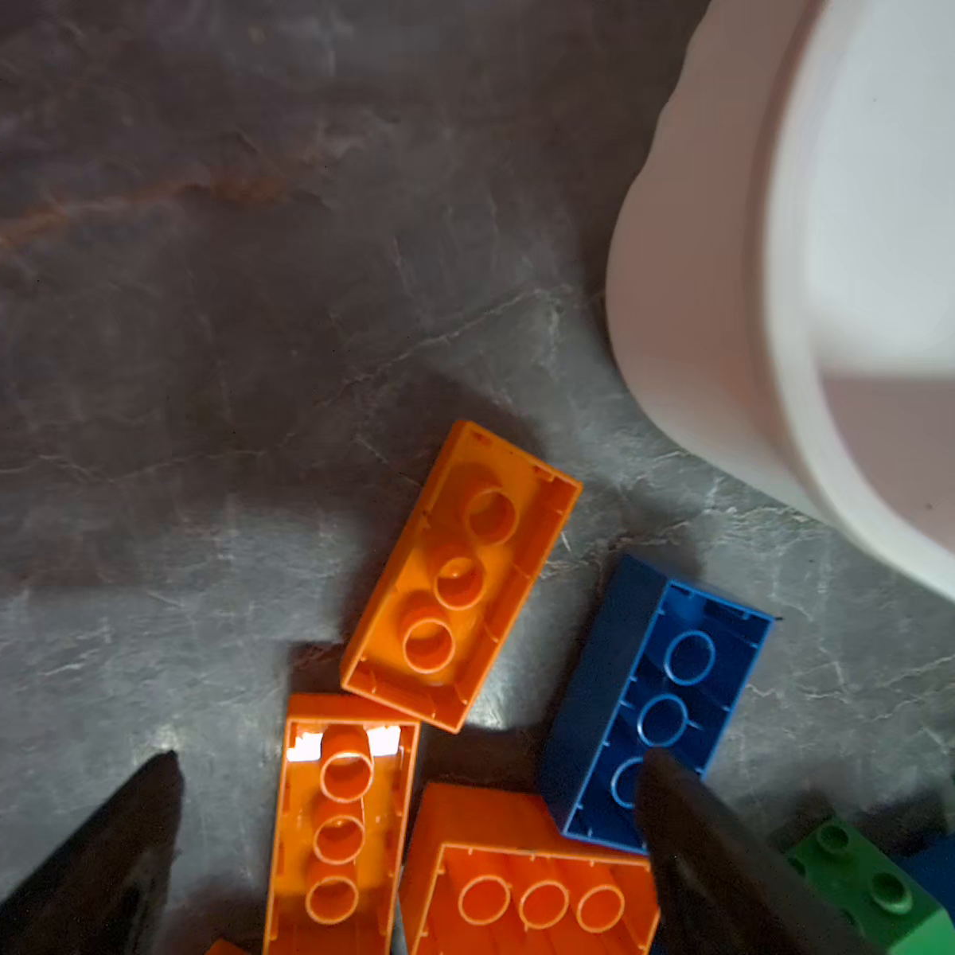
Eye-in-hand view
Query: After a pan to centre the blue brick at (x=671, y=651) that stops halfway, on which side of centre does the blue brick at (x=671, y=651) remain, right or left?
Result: right
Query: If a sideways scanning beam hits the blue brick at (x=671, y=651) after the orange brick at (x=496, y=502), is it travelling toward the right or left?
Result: right
